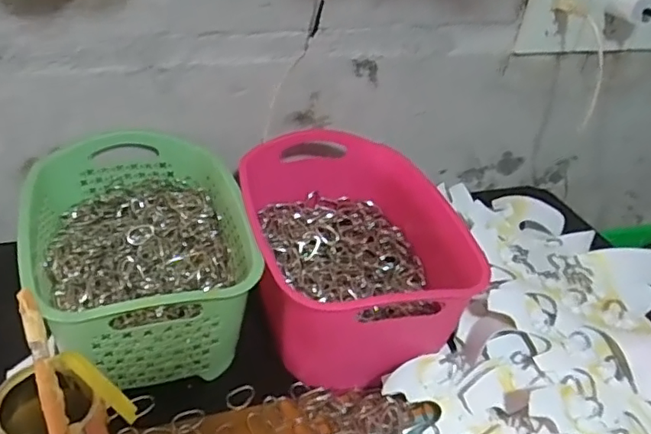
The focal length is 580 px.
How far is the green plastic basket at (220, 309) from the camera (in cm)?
56.6
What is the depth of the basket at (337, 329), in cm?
58.8
